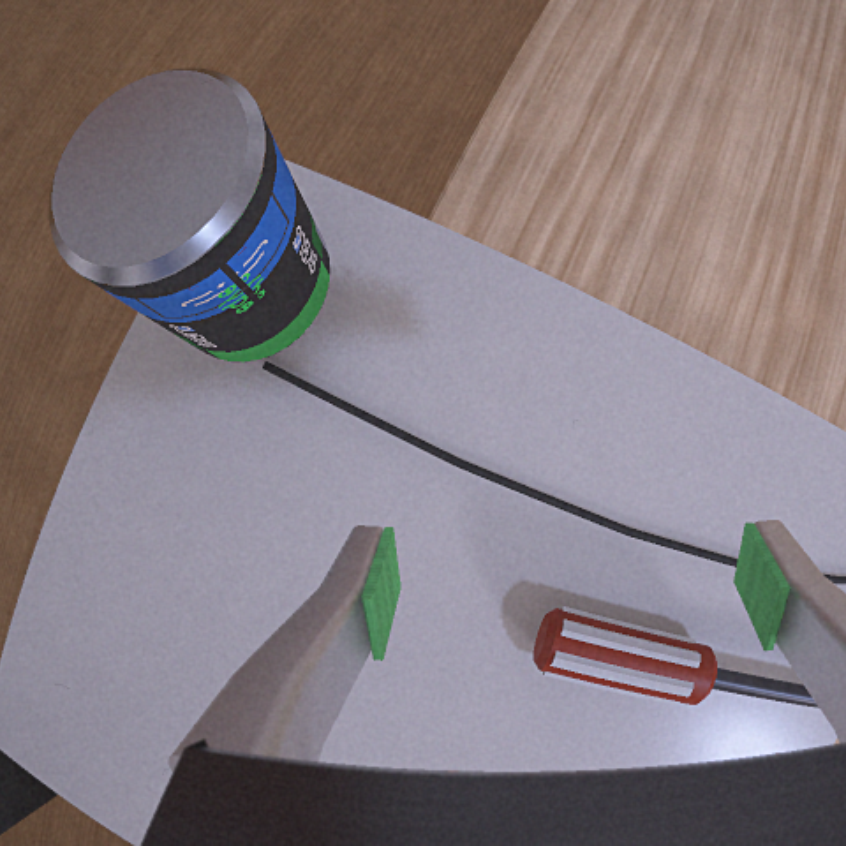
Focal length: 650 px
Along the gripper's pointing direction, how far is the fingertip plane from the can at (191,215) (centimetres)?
roughly 5.7 centimetres

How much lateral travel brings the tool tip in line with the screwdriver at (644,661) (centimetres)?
right by 3.7 centimetres

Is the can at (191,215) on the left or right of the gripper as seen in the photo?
left

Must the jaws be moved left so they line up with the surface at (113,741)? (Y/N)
Y

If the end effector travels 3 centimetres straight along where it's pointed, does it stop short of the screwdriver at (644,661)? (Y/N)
Y

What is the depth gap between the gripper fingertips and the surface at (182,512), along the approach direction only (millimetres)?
roughly 107 millimetres

